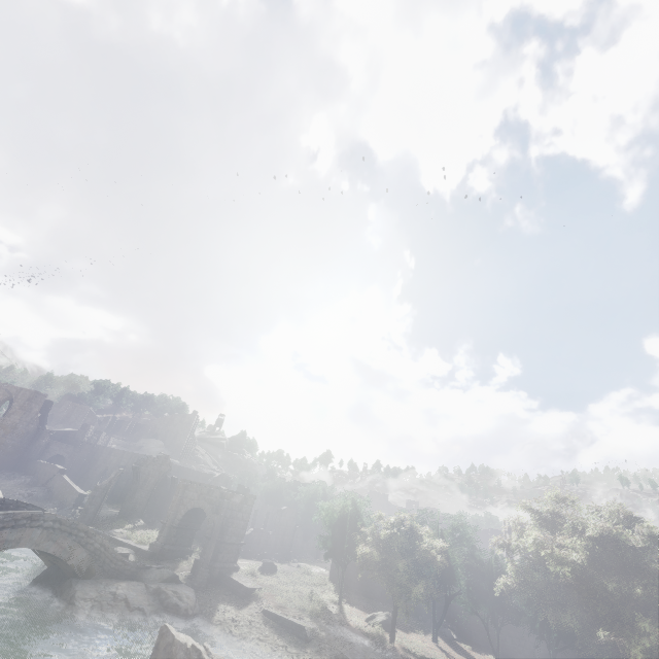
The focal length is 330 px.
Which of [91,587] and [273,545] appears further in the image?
[273,545]

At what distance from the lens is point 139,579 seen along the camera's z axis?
2175cm

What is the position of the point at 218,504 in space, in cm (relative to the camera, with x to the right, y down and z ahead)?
(-979, 1544, 2916)

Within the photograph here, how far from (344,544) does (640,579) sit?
68.8 ft

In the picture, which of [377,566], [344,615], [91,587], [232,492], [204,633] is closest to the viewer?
[91,587]

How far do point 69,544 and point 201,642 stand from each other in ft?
31.5

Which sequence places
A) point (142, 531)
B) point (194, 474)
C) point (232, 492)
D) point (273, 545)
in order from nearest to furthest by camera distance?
1. point (232, 492)
2. point (142, 531)
3. point (273, 545)
4. point (194, 474)

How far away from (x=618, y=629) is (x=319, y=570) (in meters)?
35.0

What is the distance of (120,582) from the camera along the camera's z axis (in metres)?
20.4

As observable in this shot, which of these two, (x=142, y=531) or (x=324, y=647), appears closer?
(x=324, y=647)

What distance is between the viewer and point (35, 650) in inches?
615

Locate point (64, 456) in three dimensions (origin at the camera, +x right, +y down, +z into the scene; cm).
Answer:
(-4006, 1921, 4978)

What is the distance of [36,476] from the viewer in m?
41.7

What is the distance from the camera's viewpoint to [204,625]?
20641 millimetres

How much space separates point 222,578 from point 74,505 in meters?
22.2

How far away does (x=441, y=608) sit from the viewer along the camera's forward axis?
121 feet

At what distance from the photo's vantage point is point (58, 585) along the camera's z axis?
62.5 feet

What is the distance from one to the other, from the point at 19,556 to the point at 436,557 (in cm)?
3237

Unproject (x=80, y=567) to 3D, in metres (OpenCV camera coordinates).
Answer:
(-14.35, 13.76, 19.02)

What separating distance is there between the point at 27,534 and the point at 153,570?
8.98 metres

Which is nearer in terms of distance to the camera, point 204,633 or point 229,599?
point 204,633

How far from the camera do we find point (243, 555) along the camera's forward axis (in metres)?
37.1

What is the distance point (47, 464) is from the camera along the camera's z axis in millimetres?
41812
